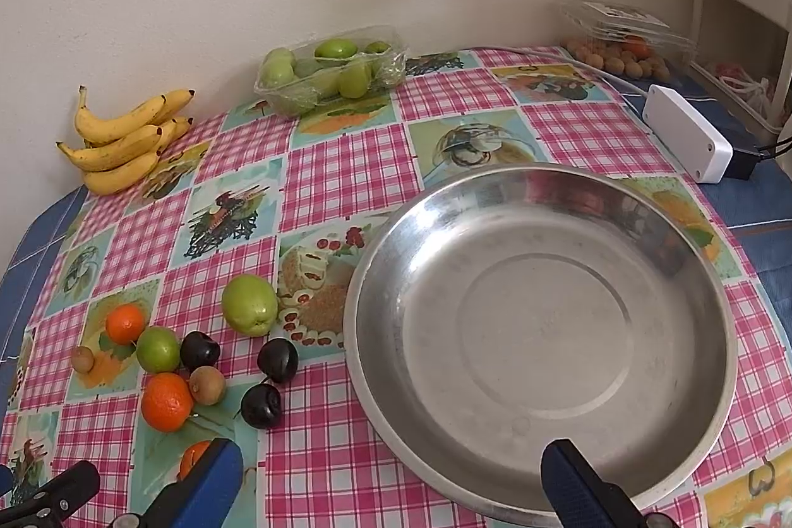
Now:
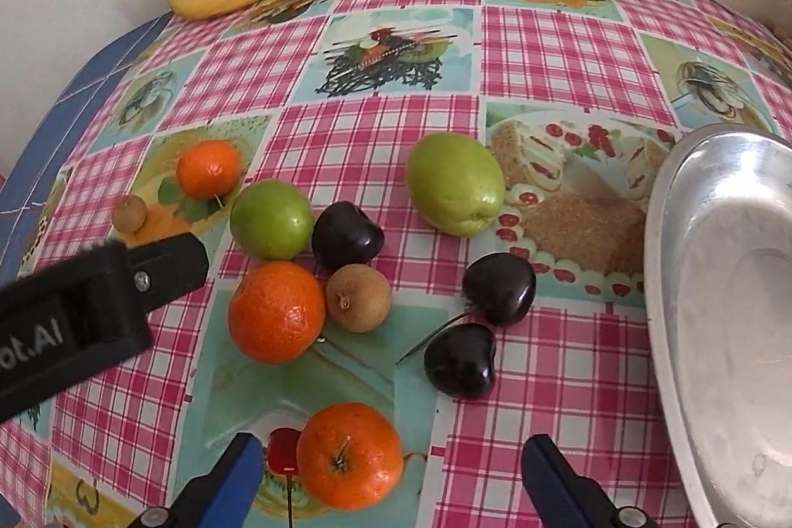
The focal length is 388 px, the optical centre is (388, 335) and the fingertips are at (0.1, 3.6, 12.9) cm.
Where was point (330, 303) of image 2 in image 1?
[191, 391]
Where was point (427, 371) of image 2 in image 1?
[244, 418]
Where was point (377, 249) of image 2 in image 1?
[216, 356]
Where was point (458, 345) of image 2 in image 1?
[252, 398]
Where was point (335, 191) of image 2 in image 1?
[197, 325]
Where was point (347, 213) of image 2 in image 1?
[195, 338]
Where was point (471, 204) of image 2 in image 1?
[249, 317]
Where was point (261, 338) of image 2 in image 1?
[158, 418]
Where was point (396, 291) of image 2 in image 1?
[231, 378]
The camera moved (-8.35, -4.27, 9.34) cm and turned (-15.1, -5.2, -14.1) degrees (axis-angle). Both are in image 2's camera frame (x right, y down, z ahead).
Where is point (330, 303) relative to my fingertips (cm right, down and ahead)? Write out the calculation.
In image 1: (191, 391)
Lens distortion: too large to triangulate
Estimated depth ~ 14.4 cm
Right of the camera = (x - centre x) * depth / focal length = (330 - 388) * 14.4 / 388 = -2.2 cm
Down from the camera = (y - centre y) * depth / focal length = (303 - 335) * 14.4 / 388 = -1.2 cm
Offset = (right, down, depth) - fingertips = (-2.2, -1.2, 14.4) - (0.1, 3.6, 12.9) = (-2.3, -4.8, 1.5) cm
If I closed now, would that point be between the fingertips? no
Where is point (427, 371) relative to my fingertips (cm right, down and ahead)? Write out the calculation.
In image 1: (244, 418)
Lens distortion: too large to triangulate
Estimated depth ~ 13.6 cm
Right of the camera = (x - centre x) * depth / focal length = (427 - 388) * 13.6 / 388 = 1.4 cm
Down from the camera = (y - centre y) * depth / focal length = (371 - 335) * 13.6 / 388 = 1.3 cm
Offset = (right, down, depth) - fingertips = (1.4, 1.3, 13.6) - (0.1, 3.6, 12.9) = (1.3, -2.3, 0.7) cm
If I closed now, would that point be between the fingertips? no
